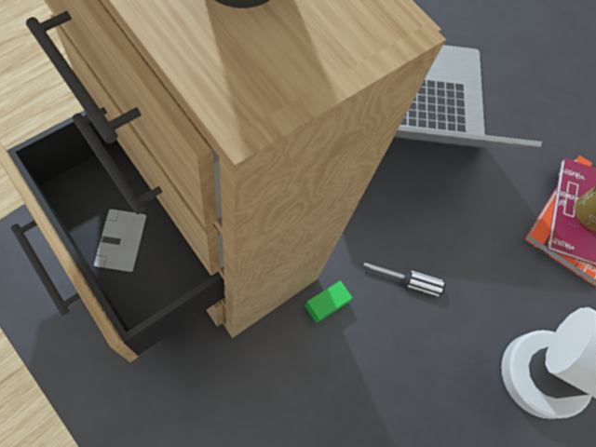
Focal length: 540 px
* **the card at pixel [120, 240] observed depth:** 0.733 m.
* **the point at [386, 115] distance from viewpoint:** 0.429 m.
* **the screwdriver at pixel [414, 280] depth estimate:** 0.911 m.
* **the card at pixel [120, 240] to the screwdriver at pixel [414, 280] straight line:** 0.482 m.
